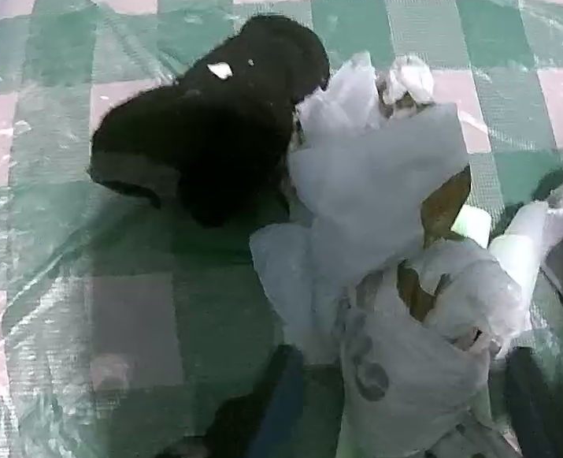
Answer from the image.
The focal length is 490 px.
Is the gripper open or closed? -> The gripper is open.
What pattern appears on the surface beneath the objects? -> Green and white checks
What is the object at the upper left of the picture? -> It is a dark, fuzzy, bundled item that appears to be made of fabric.
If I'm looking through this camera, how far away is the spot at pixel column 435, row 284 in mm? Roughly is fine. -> 105mm.
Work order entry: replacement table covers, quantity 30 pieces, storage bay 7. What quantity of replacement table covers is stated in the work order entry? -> The stated quantity is 30 pieces.
